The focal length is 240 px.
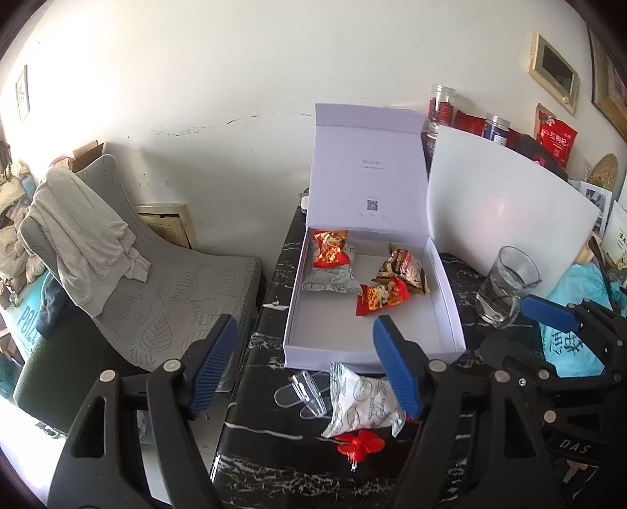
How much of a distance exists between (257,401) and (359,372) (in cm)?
13.4

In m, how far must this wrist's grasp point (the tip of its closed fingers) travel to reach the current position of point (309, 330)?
0.208

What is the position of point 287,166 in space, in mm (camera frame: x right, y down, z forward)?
(-53, -236, 640)

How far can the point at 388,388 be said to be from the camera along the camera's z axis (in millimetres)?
214

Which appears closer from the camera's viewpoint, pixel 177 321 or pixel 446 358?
pixel 446 358

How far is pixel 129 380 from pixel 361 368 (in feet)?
0.859

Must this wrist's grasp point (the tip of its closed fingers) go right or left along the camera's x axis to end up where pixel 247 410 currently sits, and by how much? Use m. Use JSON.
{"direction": "left", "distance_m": 0.071}

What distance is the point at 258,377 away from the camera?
0.274m

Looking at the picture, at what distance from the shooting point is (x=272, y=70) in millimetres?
466

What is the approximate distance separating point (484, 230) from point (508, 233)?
0.049 metres

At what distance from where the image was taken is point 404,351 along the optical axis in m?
0.083

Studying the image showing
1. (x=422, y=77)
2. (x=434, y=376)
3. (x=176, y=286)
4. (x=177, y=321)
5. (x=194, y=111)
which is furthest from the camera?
(x=176, y=286)

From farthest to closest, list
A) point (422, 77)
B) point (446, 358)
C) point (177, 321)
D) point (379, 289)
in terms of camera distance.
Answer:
point (177, 321) > point (422, 77) > point (379, 289) > point (446, 358)

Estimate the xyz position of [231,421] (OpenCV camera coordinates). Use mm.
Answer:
(-91, 206, 227)

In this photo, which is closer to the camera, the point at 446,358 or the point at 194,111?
the point at 446,358

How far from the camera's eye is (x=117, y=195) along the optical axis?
630 millimetres

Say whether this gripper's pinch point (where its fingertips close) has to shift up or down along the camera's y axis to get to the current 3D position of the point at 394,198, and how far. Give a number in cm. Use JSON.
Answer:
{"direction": "up", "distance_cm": 13.0}

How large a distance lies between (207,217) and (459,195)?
771 mm

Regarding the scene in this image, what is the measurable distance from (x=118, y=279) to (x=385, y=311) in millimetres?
753

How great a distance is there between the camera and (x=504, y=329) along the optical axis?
29.5 cm

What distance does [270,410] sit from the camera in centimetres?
24.1

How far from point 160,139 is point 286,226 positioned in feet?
1.727

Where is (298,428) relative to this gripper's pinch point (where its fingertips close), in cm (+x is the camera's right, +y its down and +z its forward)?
(-0.9, 17.0, 9.3)

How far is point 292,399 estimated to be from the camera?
0.825 feet

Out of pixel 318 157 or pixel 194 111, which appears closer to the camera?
pixel 318 157

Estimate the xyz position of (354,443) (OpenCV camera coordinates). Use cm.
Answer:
(5.1, 20.1, 18.9)

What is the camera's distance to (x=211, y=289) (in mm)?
738
